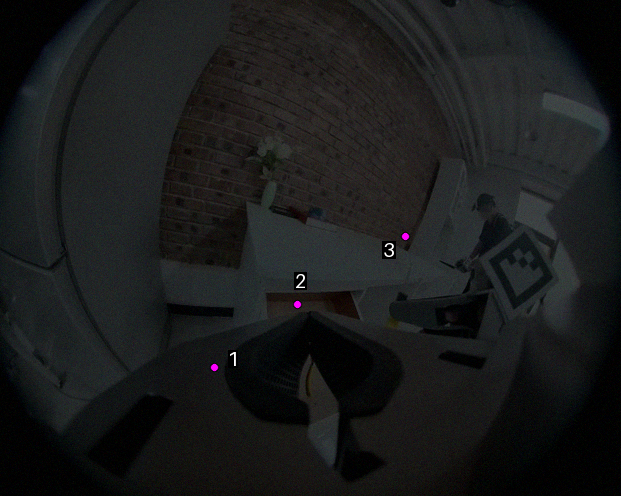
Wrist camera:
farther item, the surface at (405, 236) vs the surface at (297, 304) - The surface at (405, 236)
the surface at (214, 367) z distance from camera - 0.04 m
